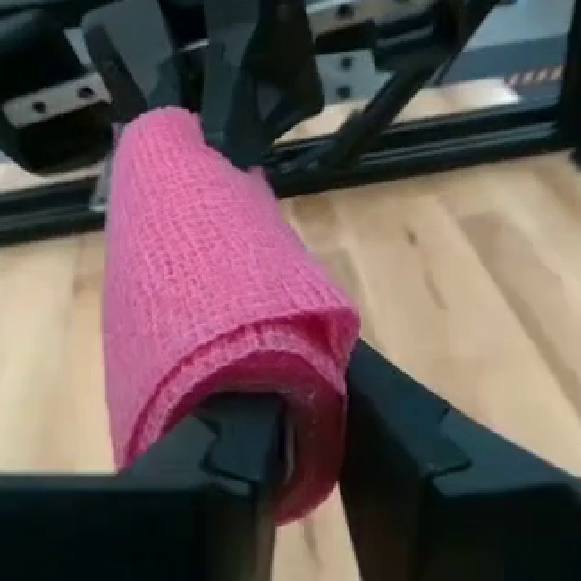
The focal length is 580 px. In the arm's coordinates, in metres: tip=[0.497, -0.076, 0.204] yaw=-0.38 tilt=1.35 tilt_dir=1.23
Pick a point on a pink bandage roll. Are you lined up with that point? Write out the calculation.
Pink bandage roll: pixel (229, 313)
Going straight down, the gripper lands at: (305, 365)
Gap right in the image ≈ -0.009 m
Gap up in the image ≈ -0.016 m (measured in the arm's xy plane; from this camera angle, the point appears above the landing spot)
Image right, in the arm's axes = (cos(yaw), sin(yaw)) = (cos(-0.38), sin(-0.38)) = (0.929, -0.371)
Image up, in the arm's axes = (-sin(yaw), cos(yaw)) = (0.371, 0.929)
Move = gap right · image right + gap up · image up = -0.009 · (0.929, -0.371) + (-0.016) · (0.371, 0.929) = (-0.014, -0.012) m
Goal = tip + move = (0.497, -0.076) + (-0.014, -0.012) = (0.483, -0.088) m
Length of the move = √((-0.014)² + (-0.012)²) = 0.018 m
Lined up (within 0.02 m)? 0.018 < 0.02, so yes
